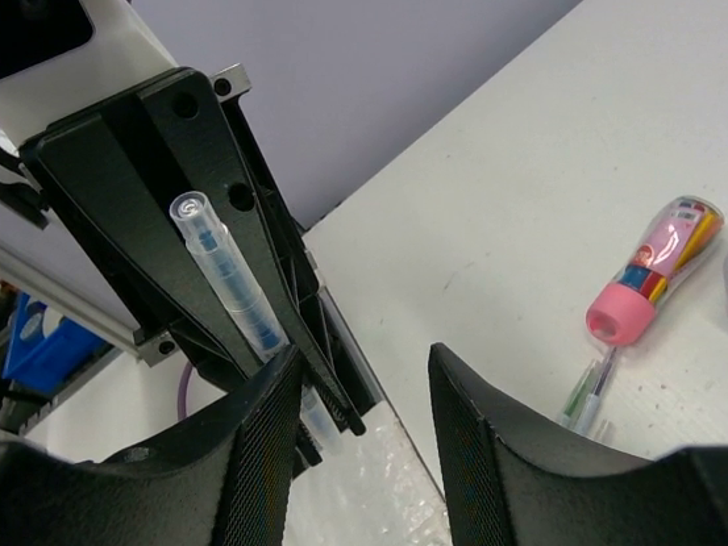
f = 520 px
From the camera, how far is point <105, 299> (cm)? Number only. 75.1
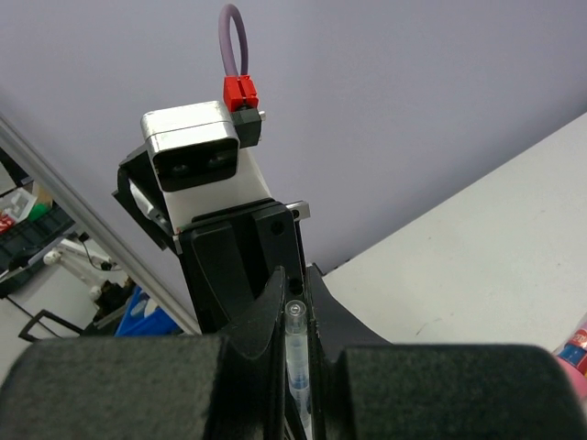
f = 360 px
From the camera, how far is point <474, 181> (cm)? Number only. 78.9
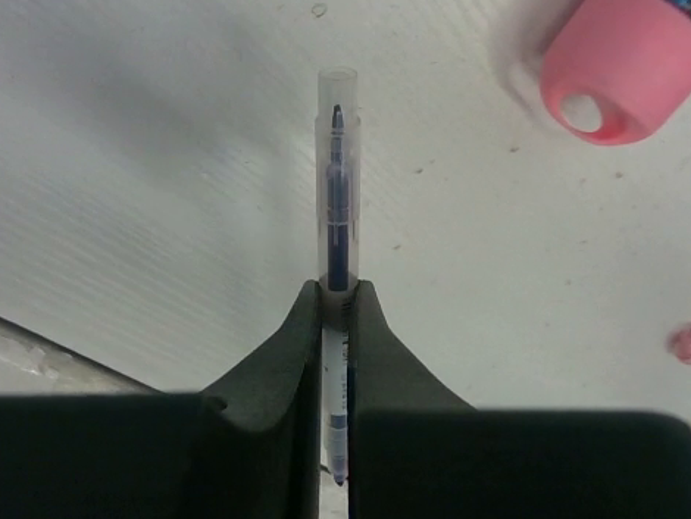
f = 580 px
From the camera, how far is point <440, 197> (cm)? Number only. 20.8
